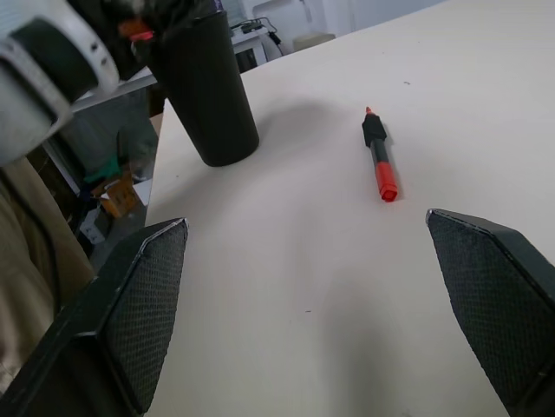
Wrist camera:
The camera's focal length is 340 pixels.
1. Please compute the straight-line distance between point <451, 255> and point <26, 122>. Measure in cm. Tell me briefly.
Measured point to point, point <451, 255> and point <26, 122> are 24.1 cm apart.
2. Please compute the straight-line distance between point <23, 41> and point <147, 281>. Measure in cm. Tell me briefly.
Measured point to point, point <23, 41> and point <147, 281> are 21.5 cm apart.
3. Please compute the straight-line distance between point <128, 57> and point <332, 212>. Measure in cm. Tell me briefly.
Measured point to point, point <128, 57> and point <332, 212> are 18.4 cm apart.
4. Which one's further back, point <189, 125> or point <23, 41>? Tell me briefly.
As for point <189, 125> and point <23, 41>, the farther away is point <189, 125>.
5. Camera-wise, point <128, 57> or point <147, 281>, which is closer? Tell me briefly.
Between point <128, 57> and point <147, 281>, the lens is nearest to point <147, 281>.
6. So which is further, point <332, 212> or point <451, 255>? Tell me briefly.
Ranking point <332, 212> and point <451, 255> by depth, the farther comes out as point <332, 212>.
7. Say the depth of point <26, 122>. Measure in cm. Tell me briefly.
The camera is separated from point <26, 122> by 20.9 cm.
